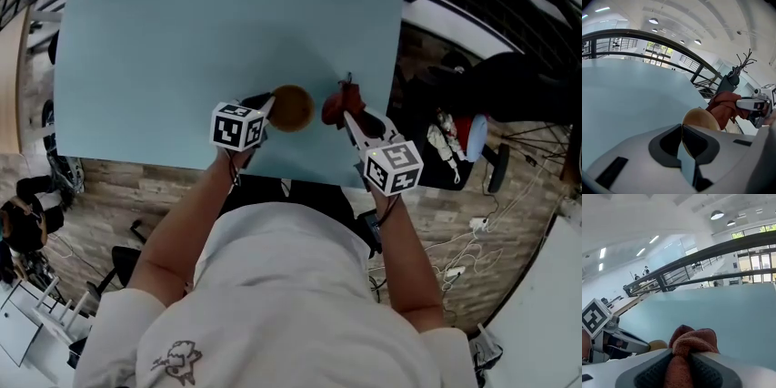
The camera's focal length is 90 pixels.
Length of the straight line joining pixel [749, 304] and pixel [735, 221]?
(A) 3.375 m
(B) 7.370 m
(B)
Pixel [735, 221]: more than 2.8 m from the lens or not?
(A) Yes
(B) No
(A)
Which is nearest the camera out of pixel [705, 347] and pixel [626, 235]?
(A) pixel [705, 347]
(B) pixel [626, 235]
(A)
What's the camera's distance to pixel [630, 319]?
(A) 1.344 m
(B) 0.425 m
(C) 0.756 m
(C)
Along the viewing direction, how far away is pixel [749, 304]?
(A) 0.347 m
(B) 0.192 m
(A)
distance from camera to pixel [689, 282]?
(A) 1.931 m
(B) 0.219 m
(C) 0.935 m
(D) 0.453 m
(C)
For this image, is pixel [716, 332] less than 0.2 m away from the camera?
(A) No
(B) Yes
(A)
